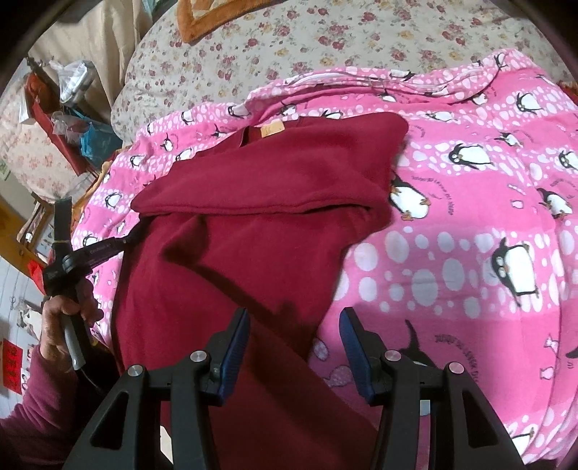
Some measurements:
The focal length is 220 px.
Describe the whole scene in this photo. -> A dark red garment is spread over a bright pink cloth printed with penguins and pale spots, with floral fabric behind it. On the left, a hand grips a black handheld device, with bags and other clutter in the background. Black gripper fingers reach in from the bottom edge.
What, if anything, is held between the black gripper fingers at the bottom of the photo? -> The gripper fingers are open and don't appear to be holding anything.
Depth of the garment at column 260, row 203 from the viewer? -> roughly 19.5cm
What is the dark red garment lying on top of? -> A pink penguin-patterned cloth
